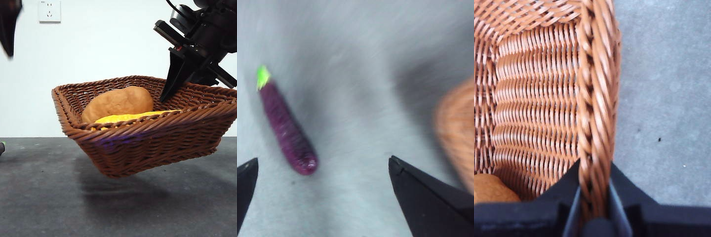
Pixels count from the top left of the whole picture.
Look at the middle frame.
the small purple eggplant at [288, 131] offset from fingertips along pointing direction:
16.5 cm
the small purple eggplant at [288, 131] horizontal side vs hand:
left
